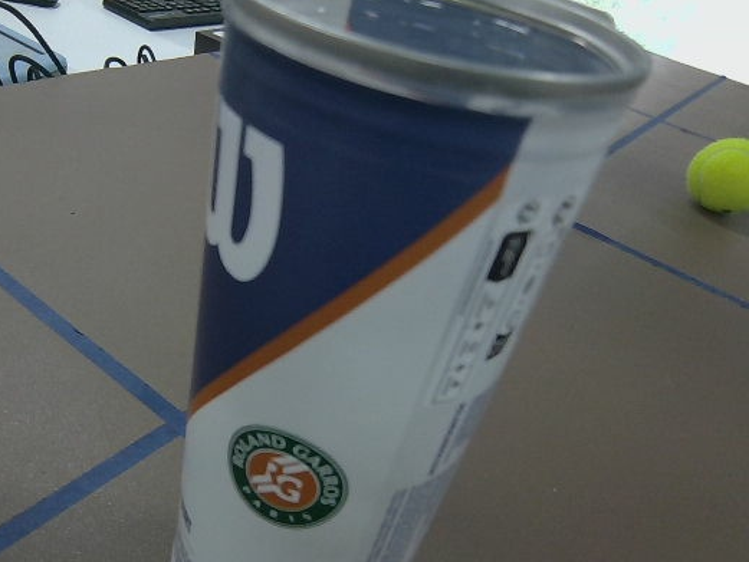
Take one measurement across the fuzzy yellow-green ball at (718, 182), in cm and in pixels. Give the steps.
Physical size ≈ 6.3 cm
Opposite edges: (718, 141), (718, 212)
Size in pixels = 212 - 141 = 71 px
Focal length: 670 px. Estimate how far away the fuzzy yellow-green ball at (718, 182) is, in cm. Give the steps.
Depth = focal length · physical size / size in pixels = 670 · 6.3 / 71 = 59.5 cm
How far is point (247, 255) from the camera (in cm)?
12.4
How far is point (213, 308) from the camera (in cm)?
14.0
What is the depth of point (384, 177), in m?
0.102
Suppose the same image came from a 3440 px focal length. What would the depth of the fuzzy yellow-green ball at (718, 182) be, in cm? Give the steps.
Depth = focal length · physical size / size in pixels = 3440 · 6.3 / 71 = 305.2 cm
